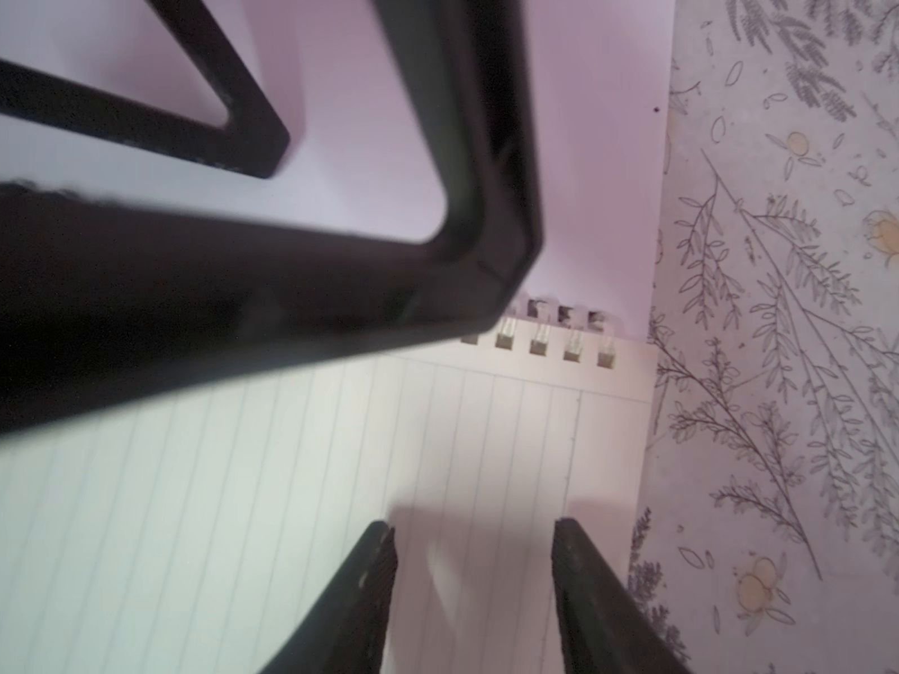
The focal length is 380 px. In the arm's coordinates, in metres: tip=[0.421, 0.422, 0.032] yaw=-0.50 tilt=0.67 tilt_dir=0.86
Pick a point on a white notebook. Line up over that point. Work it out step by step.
White notebook: at (149, 532)
Going straight down, the gripper lands at: (466, 530)
Error right in the image: about -0.081 m
Error up in the image: about 0.002 m
Image right, in the arm's axes = (cos(yaw), sin(yaw)) = (cos(-0.50), sin(-0.50)) = (0.878, -0.479)
Image up, in the arm's axes = (-sin(yaw), cos(yaw)) = (0.479, 0.878)
Move = error right * image right + error up * image up = -0.081 * (0.878, -0.479) + 0.002 * (0.479, 0.878) = (-0.070, 0.041) m
Goal = tip + move = (0.421, 0.422) + (-0.070, 0.041) = (0.351, 0.463) m
Distance to move = sqrt((-0.070)^2 + 0.041^2) = 0.081 m
Lined up before moving (within 0.02 m)? 0.081 >= 0.02, so no
